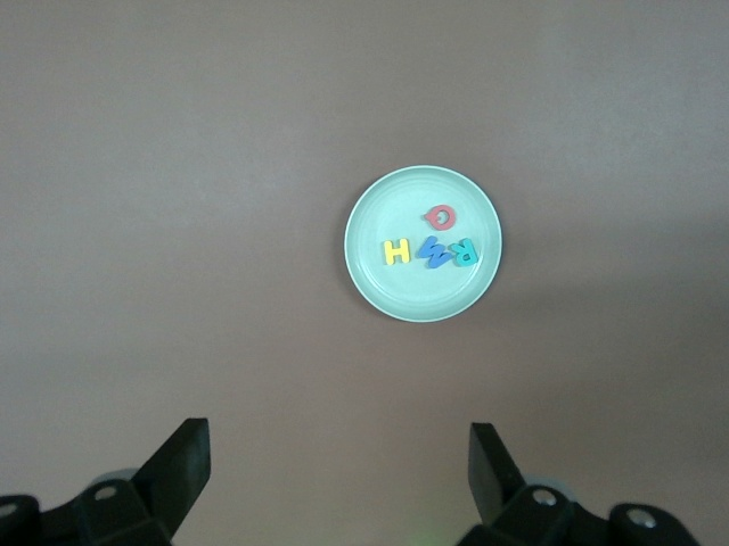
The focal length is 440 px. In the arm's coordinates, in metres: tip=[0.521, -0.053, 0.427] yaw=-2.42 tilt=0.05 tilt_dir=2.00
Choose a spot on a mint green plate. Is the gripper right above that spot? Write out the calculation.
Mint green plate: pixel (416, 292)
Where the gripper would land: (365, 281)
Offset right in the image ≈ 0.068 m
Offset up in the image ≈ -0.018 m
Image right, in the arm's axes = (cos(yaw), sin(yaw)) = (cos(-2.42), sin(-2.42)) = (-0.751, -0.661)
Image up, in the arm's axes = (-sin(yaw), cos(yaw)) = (0.661, -0.751)
Move = offset right × image right + offset up × image up = 0.068 × (-0.751, -0.661) + (-0.018) × (0.661, -0.751) = (-0.063, -0.031) m
Goal = tip + move = (0.521, -0.053) + (-0.063, -0.031) = (0.458, -0.084) m
Length of the move = √((-0.063)² + (-0.031)²) = 0.070 m
Lined up (within 0.02 m)? 0.070 ≥ 0.02, so no
